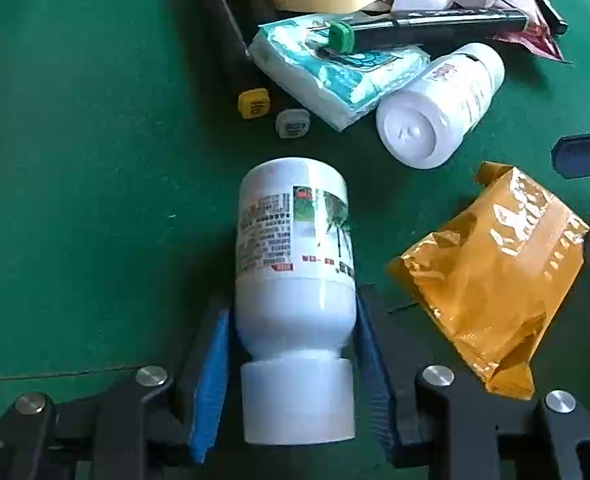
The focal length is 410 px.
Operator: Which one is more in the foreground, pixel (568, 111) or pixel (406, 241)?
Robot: pixel (406, 241)
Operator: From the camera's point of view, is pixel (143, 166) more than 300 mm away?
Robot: no
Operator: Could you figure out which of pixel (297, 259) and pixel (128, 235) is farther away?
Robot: pixel (128, 235)
